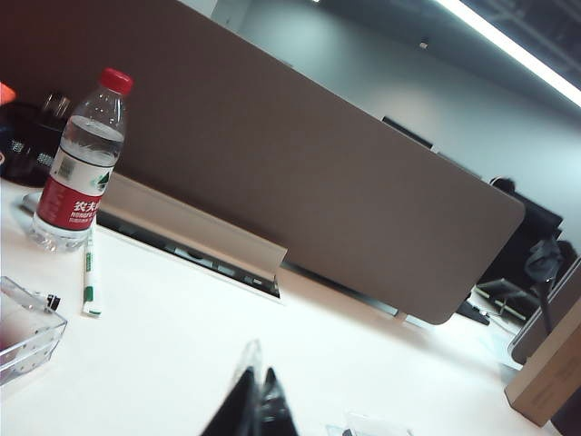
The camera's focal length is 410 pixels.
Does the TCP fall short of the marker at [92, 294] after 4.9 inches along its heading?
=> Yes
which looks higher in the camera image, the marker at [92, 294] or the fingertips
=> The marker at [92, 294]
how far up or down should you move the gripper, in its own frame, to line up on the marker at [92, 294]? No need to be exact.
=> 9 inches down
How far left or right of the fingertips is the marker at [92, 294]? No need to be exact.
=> 9 inches to the left
